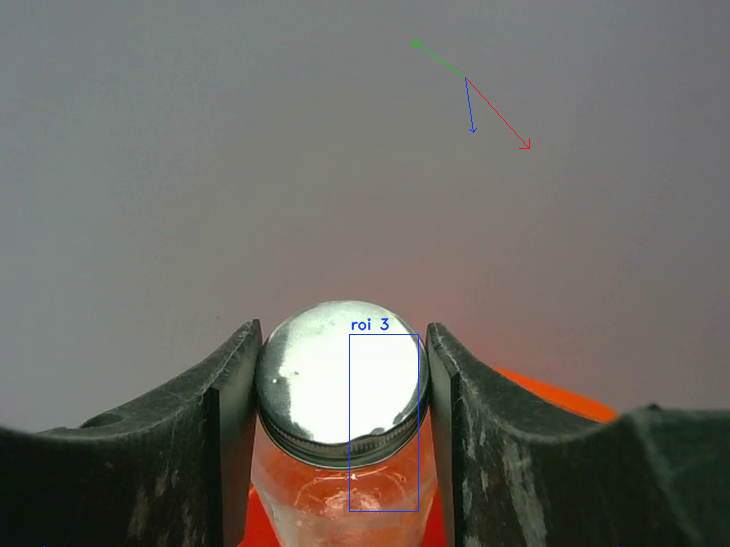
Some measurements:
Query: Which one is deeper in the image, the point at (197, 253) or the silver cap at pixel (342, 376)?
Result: The point at (197, 253)
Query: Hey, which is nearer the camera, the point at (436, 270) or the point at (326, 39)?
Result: The point at (326, 39)
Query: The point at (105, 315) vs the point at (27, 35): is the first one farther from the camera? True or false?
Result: True
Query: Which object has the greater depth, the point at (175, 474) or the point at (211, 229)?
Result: The point at (211, 229)
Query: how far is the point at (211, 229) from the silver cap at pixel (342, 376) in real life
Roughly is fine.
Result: 42cm
